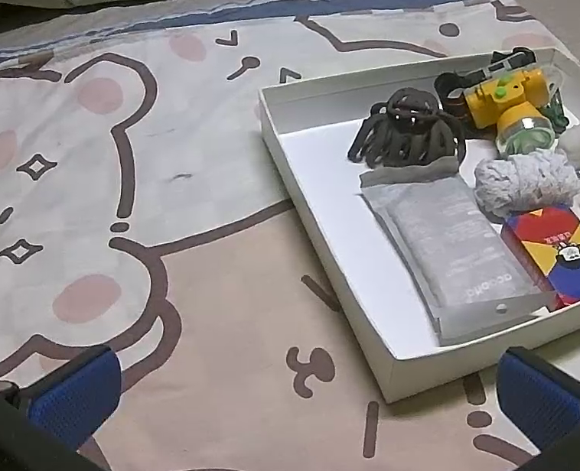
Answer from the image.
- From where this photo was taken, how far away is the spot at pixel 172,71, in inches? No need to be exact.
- About 21in
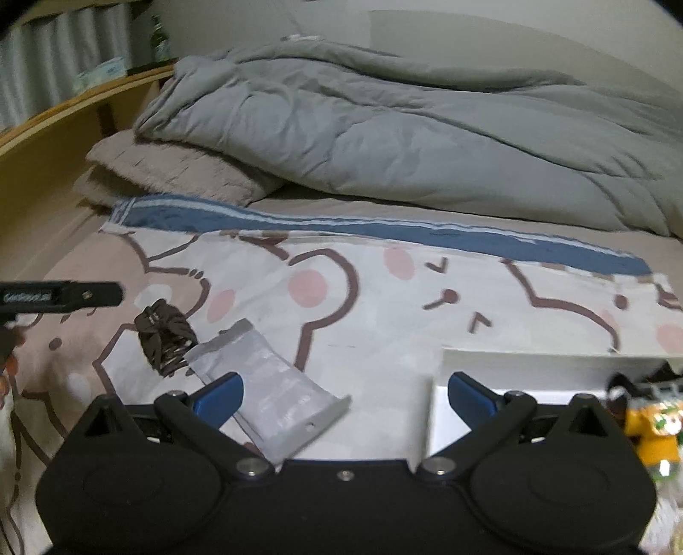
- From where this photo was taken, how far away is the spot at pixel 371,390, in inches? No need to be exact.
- About 10in
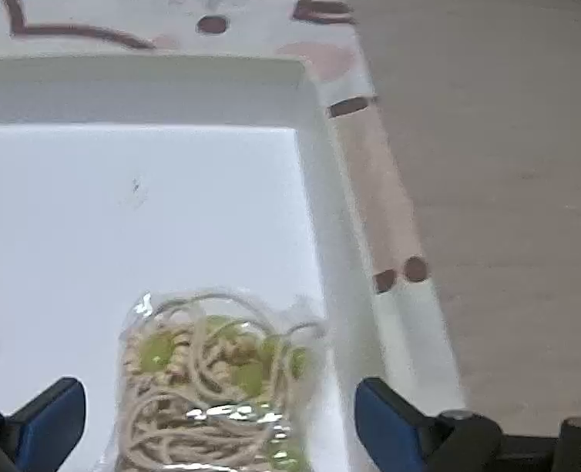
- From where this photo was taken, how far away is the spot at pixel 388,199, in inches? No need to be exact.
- About 12in
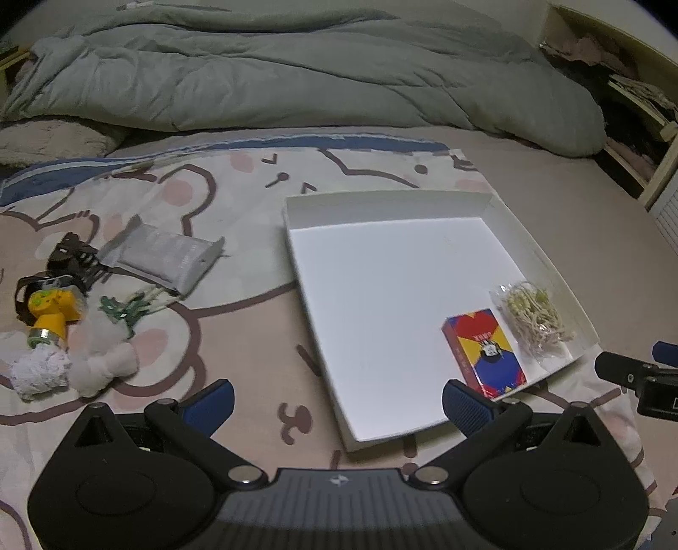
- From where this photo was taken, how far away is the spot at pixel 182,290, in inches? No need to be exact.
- About 12in
